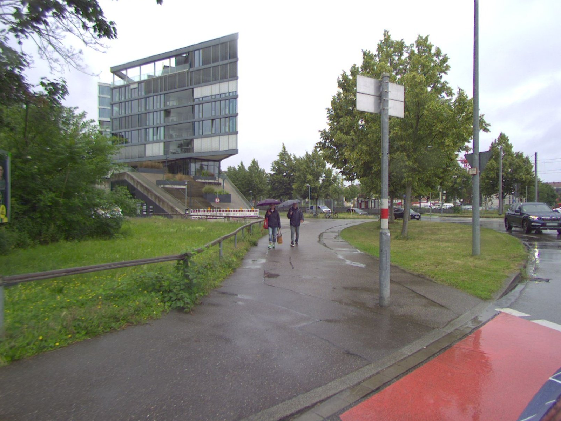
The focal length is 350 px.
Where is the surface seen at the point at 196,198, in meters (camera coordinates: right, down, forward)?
(-11.14, -1.52, 46.11)

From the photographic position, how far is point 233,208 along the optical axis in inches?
1868

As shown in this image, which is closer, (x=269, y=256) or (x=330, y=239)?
(x=269, y=256)

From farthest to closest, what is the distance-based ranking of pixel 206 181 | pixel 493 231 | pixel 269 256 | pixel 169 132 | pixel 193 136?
pixel 169 132 > pixel 193 136 > pixel 206 181 > pixel 493 231 > pixel 269 256

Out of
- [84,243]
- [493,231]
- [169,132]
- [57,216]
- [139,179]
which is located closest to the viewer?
[84,243]

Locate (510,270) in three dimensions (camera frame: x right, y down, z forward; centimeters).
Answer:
(512, 129, 777)

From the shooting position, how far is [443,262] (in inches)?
367

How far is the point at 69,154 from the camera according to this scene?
49.1 ft

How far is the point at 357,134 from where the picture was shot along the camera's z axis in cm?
1686

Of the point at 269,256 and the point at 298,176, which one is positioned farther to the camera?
the point at 298,176

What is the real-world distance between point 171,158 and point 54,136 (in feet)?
164

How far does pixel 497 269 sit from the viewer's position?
787 cm

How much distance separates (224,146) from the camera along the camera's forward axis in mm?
58434

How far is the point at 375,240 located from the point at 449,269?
6.82 meters

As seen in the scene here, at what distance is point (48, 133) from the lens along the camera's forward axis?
1822 centimetres

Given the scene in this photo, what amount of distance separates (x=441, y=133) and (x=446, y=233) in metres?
6.87

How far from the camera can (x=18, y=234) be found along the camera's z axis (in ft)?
42.8

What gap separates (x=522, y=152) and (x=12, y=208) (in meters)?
75.6

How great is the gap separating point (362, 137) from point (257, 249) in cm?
833

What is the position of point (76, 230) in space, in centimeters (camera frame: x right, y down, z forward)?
(-899, 83, 1537)

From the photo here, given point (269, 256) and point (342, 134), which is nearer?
point (269, 256)

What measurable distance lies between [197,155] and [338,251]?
52.9 metres

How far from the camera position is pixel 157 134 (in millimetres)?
65279
